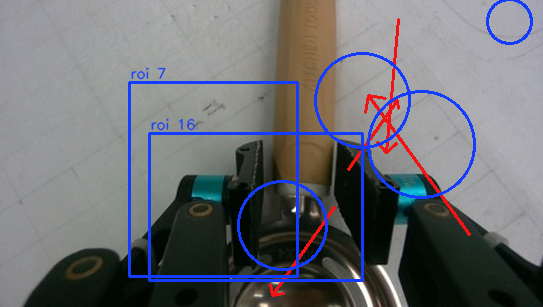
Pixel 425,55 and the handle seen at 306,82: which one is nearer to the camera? The handle seen at 306,82 is closer to the camera.
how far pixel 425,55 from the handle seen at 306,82 roughly 0.064 meters
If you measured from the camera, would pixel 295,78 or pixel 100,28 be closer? Pixel 295,78 is closest.
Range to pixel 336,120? Roughly 0.113 meters from the viewpoint.
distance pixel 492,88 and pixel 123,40 The distance is about 0.162 meters.
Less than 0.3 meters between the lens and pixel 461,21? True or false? true
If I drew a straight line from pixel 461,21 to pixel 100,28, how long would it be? 0.162 meters or so.
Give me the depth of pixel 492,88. 0.117 meters.
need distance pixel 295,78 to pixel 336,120 They're about 0.029 meters apart.
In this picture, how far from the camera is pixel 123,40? I'd say 0.124 meters.
